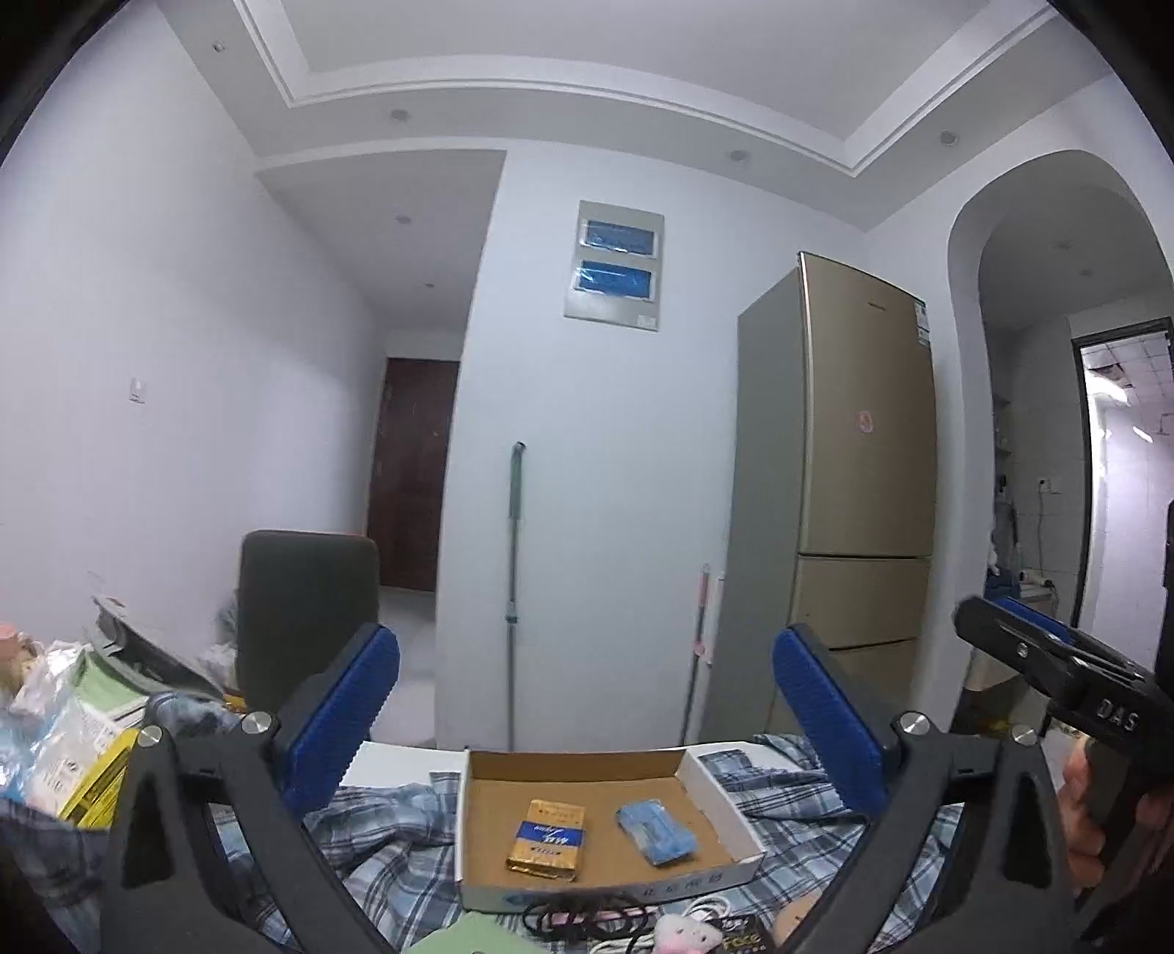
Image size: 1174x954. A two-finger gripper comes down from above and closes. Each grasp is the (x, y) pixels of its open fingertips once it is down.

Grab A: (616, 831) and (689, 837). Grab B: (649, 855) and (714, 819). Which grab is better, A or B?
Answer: A

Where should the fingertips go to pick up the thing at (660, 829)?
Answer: [[621, 862], [690, 826]]

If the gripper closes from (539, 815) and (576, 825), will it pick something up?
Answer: No

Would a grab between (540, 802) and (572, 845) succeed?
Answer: No

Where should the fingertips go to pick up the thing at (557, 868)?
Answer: [[508, 833], [593, 850]]

